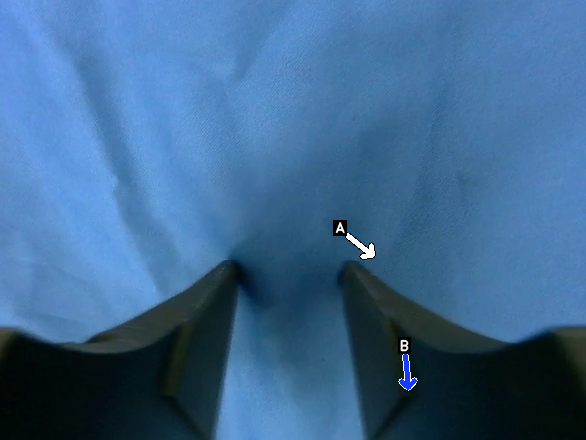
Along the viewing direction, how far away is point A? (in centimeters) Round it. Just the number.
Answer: 15
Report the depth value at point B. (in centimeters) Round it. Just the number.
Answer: 6
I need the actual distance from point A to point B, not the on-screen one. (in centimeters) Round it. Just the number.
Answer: 8
